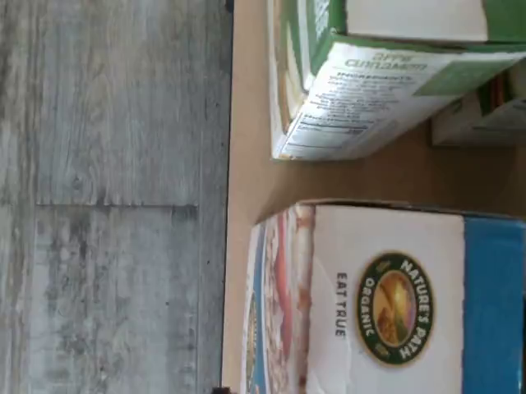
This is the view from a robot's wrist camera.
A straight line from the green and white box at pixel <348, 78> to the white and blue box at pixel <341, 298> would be 3.1 inches long.
